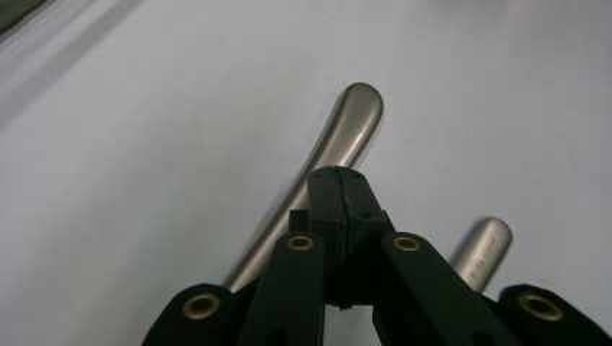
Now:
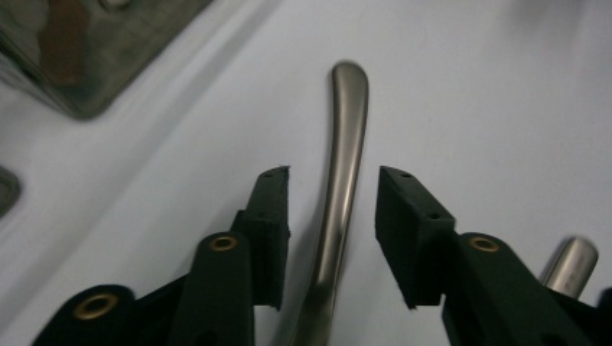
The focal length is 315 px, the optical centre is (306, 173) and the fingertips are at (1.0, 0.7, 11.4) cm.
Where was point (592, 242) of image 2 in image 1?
[508, 223]
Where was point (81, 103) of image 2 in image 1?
out of view
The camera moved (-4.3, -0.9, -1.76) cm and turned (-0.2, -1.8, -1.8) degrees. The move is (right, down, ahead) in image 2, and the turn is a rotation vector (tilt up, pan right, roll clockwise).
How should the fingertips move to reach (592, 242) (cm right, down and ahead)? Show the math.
In image 1: (508, 223)
Lens distortion: small
Corrected for the turn = (508, 223) rotated by (0.2, 1.8, 1.8) degrees = (520, 230)
Shift in x = 520 - 592 = -72 px
Pixels from centre = 520 - 306 = 214 px
Depth = (focal length · move right - pixels from centre · move ahead) / shift = (315 · (-4.3) - 214 · (-1.76)) / (-72) = (-1354.5 - (-376.64)) / (-72) = -977.86 / (-72) = 13.6 cm
Right of the camera ≈ 12.5 cm
Down from the camera ≈ 3.0 cm
From the fingertips = (right, down, depth) - fingertips = (12.5, 3.0, 13.6) - (1.0, 0.7, 11.4) = (11.5, 2.3, 2.2) cm
Between the fingers? no
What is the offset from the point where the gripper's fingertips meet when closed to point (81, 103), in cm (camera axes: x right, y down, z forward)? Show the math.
In image 1: out of view, so can't triangulate
Depth by eye ≈ 12.8 cm
Right of the camera ≈ -9.3 cm
Down from the camera ≈ -2.9 cm
From the fingertips = (right, down, depth) - fingertips = (-9.3, -2.9, 12.8) - (1.0, 0.7, 11.4) = (-10.3, -3.6, 1.4) cm
Between the fingers? no
